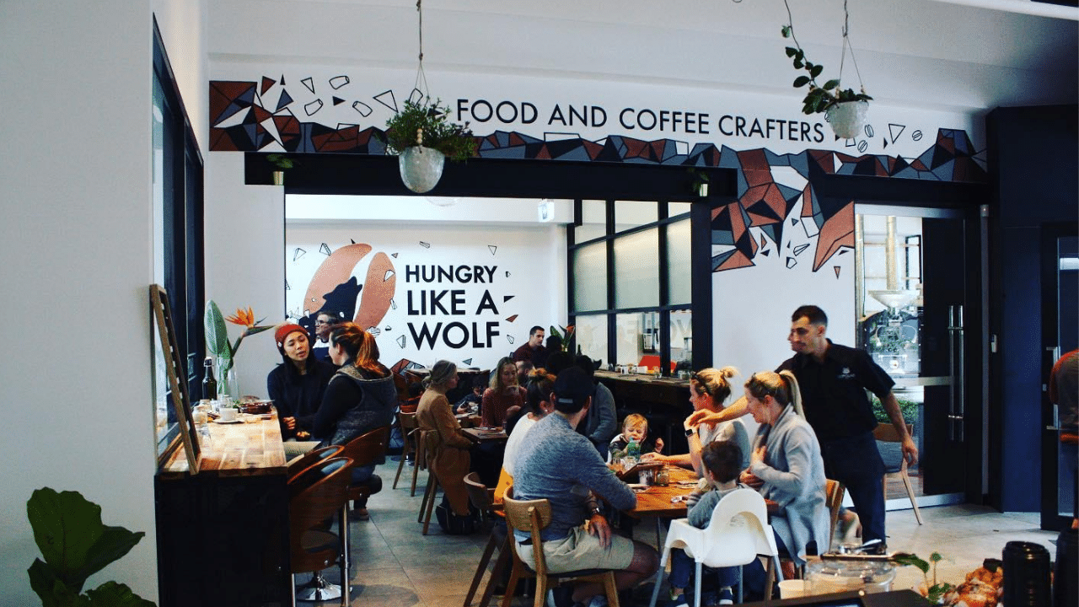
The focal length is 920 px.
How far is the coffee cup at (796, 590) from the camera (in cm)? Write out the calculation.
Endpoints: (779, 589), (811, 586)
Physical size: about 7.8 cm
Size in pixels = sqrt((811 - 779)^2 + (589 - 586)^2) = 32 px
Depth = focal length * physical size / size in pixels = 920 * 7.8 / 32 = 224.2 cm
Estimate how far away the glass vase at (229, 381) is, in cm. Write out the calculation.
Endpoints: (233, 365), (235, 400)
Physical size: about 20.9 cm
Size in pixels = sqrt((235 - 233)^2 + (400 - 365)^2) = 35 px
Depth = focal length * physical size / size in pixels = 920 * 20.9 / 35 = 549.4 cm
